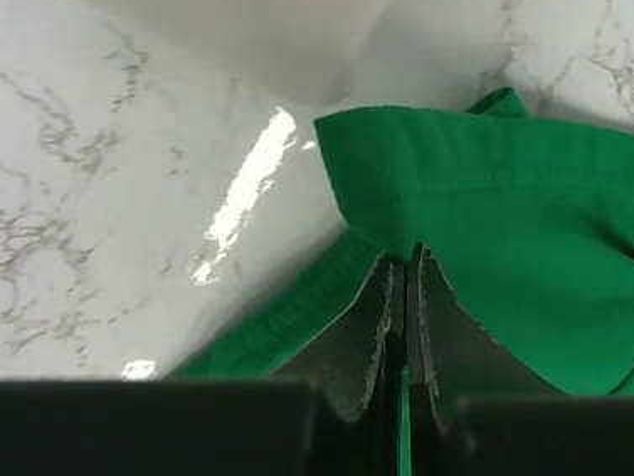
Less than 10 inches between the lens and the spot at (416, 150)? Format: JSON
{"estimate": true}
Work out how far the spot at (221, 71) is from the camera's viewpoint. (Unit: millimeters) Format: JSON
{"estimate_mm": 177}
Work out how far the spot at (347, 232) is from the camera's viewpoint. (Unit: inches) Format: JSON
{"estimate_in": 8.6}
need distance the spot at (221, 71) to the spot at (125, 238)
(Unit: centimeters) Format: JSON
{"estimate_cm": 5.8}
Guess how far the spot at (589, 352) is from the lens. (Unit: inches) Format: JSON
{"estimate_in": 10.8}
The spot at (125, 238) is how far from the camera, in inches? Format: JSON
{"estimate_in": 7.9}
